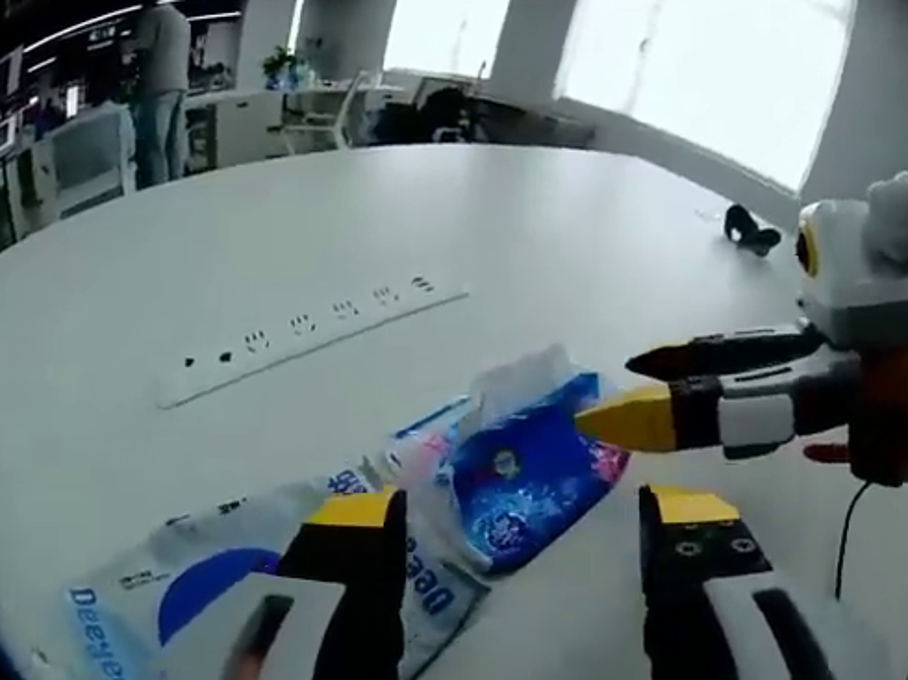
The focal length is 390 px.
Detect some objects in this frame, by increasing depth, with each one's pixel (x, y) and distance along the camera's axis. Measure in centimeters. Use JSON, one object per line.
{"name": "blue tissue pack", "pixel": [529, 475], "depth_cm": 21.2}
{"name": "white power strip", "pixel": [191, 375], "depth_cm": 21.6}
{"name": "white chair", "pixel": [341, 128], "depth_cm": 199.7}
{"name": "green potted plant", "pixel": [280, 67], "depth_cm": 208.7}

